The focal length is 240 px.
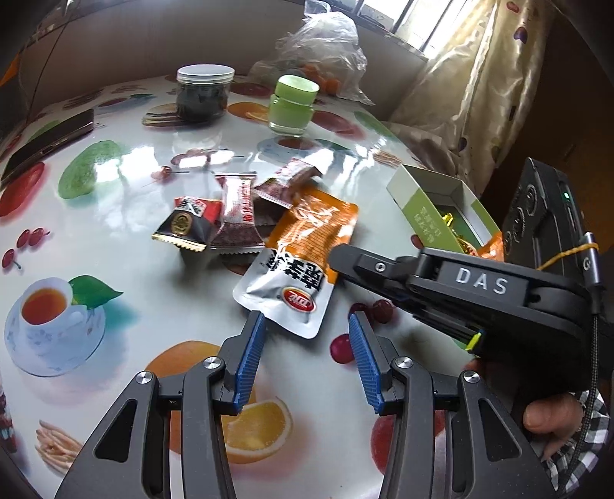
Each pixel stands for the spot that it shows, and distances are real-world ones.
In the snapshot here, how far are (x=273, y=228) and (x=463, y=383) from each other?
0.148 metres

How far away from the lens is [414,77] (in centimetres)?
52.5

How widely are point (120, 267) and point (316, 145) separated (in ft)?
0.785

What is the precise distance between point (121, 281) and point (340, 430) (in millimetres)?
156

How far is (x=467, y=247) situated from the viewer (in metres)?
0.196

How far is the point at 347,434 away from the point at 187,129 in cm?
30.6

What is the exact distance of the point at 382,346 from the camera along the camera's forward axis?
0.088 m

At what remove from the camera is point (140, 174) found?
6.18 inches

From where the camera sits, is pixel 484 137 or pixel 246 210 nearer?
pixel 246 210

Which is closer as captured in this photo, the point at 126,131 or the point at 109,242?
the point at 109,242

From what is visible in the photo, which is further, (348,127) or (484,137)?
(484,137)

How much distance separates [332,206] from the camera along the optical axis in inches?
7.37

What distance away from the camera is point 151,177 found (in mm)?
159

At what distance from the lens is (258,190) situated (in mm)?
168

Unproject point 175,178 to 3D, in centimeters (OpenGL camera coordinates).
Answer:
(-10.7, 6.5, -16.6)

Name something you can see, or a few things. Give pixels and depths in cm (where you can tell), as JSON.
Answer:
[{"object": "plastic bag", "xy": [322, 50]}, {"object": "green-lidded jar", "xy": [294, 106], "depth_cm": 22.7}, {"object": "green box", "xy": [441, 207]}, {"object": "phone", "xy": [46, 142]}]

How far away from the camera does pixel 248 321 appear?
109 mm

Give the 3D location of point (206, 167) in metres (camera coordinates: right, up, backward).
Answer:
(-0.087, 0.079, -0.184)
